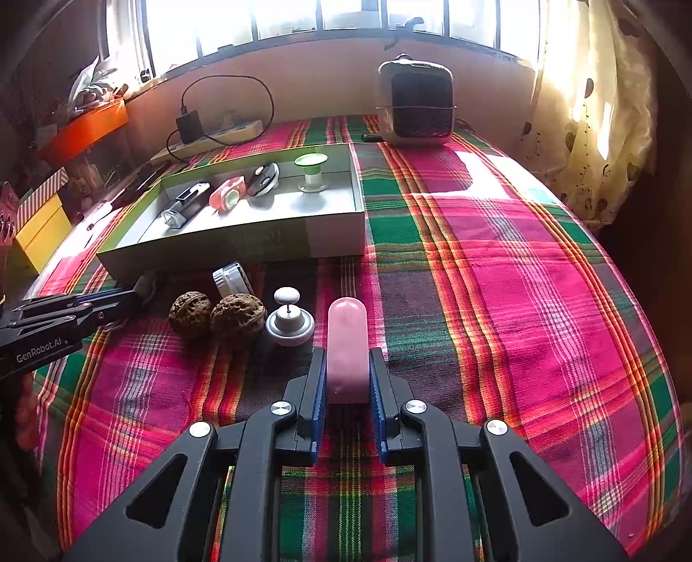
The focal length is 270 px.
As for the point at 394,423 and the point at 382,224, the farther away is the point at 382,224.
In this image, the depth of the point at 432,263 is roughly 17.9 centimetres.
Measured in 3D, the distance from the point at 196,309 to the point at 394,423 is 12.5 centimetres.
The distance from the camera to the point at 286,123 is 50.1 centimetres.
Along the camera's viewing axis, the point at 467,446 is 6.1 centimetres out.
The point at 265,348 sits 14.3 centimetres from the camera.
